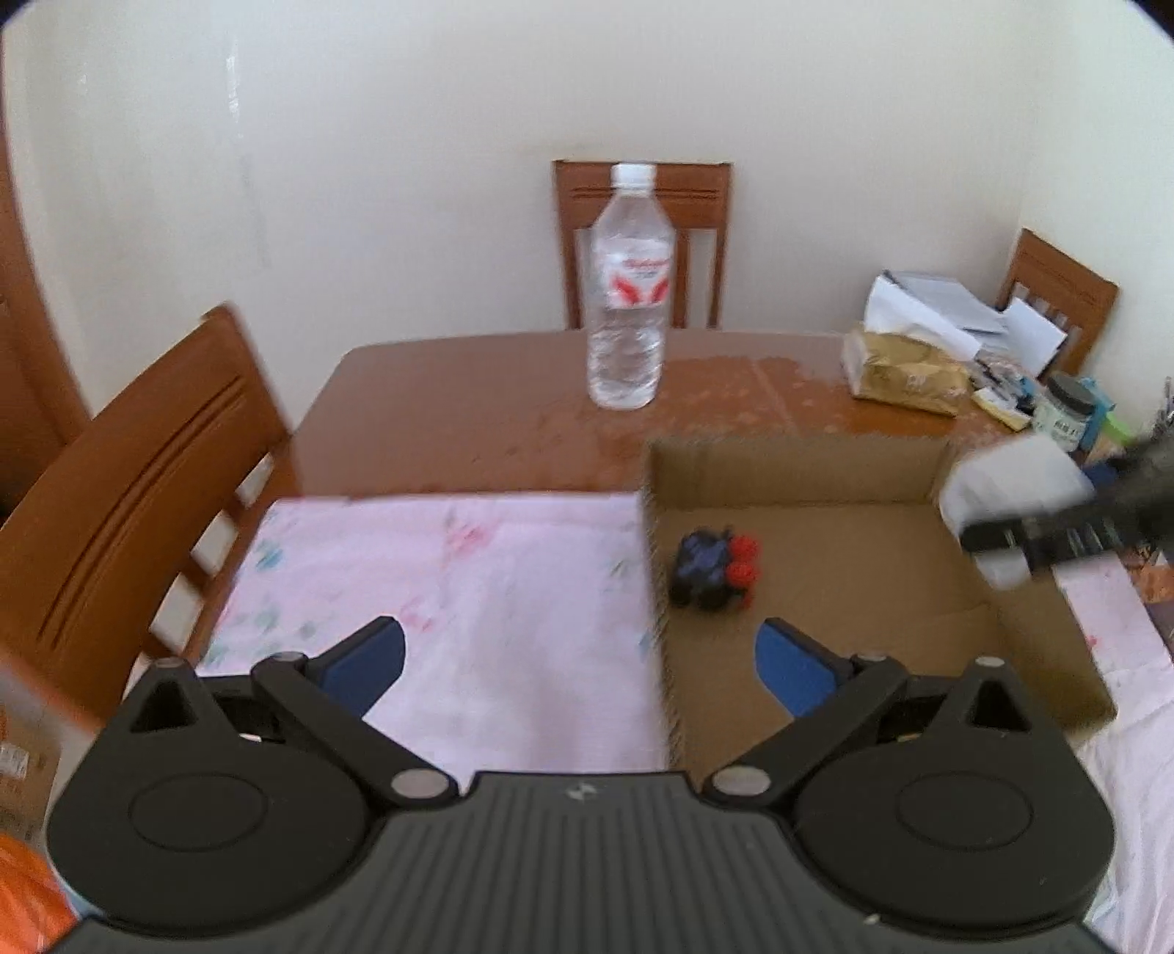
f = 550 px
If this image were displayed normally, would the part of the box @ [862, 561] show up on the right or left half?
right
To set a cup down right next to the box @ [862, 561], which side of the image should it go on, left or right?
right
